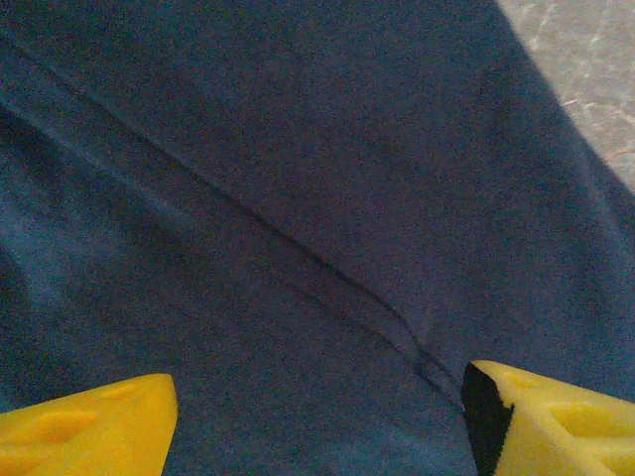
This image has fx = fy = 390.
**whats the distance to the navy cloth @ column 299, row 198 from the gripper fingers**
0.060 meters

